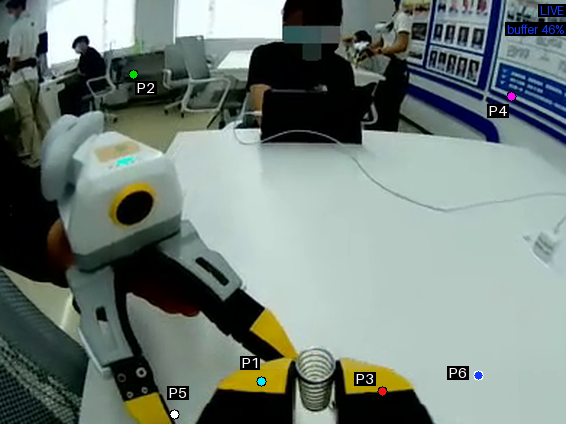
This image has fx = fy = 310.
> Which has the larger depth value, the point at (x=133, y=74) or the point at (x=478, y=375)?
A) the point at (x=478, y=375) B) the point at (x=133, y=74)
B)
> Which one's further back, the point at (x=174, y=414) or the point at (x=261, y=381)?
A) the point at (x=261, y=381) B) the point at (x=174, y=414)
B)
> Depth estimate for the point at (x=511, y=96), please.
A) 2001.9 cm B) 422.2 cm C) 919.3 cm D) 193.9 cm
D)
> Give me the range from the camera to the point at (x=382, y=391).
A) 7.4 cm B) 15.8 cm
A)
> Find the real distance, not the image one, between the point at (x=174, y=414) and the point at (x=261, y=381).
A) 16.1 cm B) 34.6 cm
A)
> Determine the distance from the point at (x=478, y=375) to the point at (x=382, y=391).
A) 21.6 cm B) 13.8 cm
A)
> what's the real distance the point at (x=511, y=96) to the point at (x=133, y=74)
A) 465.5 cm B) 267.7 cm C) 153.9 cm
A)
